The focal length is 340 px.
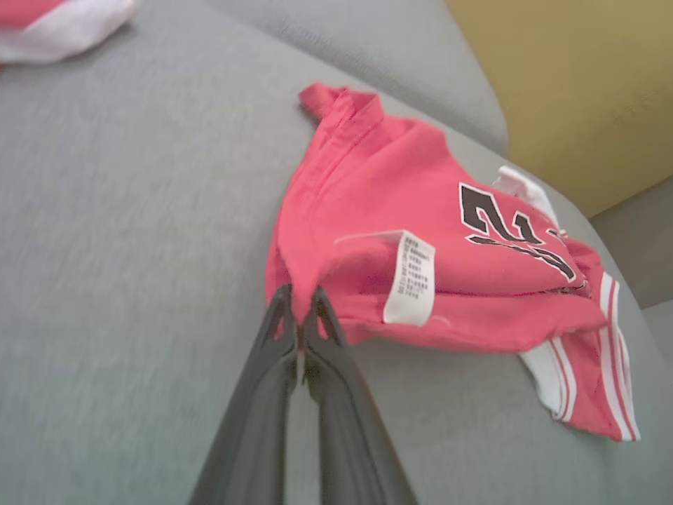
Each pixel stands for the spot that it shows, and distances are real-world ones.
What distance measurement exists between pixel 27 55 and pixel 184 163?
9.5 cm

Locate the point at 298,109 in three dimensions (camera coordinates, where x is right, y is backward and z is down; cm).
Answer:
(-3.1, -28.3, -11.6)

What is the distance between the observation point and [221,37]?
0.923 ft

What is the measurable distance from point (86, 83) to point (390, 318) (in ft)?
0.67

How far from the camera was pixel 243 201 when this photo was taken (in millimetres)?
200

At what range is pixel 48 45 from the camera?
16.8 centimetres

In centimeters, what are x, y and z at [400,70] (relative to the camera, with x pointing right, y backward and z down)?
(10.7, -60.3, -30.7)

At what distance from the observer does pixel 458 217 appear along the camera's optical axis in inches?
10.21

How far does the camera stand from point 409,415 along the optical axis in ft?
0.68

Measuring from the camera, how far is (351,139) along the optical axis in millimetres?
253

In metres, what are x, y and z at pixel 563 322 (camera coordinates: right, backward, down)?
(0.154, -0.244, 0.048)

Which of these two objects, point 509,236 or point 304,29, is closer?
point 509,236

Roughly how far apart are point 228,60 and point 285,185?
0.409 feet

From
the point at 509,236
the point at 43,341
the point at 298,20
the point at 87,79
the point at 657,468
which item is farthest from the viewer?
the point at 298,20

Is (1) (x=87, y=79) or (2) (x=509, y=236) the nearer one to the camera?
(1) (x=87, y=79)

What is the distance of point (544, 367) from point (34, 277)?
359 mm

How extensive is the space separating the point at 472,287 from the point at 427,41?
666 mm

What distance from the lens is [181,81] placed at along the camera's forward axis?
22.2 cm

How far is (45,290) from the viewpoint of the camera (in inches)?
4.87

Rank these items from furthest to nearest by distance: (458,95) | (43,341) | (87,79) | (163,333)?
(458,95)
(87,79)
(163,333)
(43,341)

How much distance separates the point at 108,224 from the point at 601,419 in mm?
403

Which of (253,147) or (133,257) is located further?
(253,147)

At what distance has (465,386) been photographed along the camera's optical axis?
0.815 ft
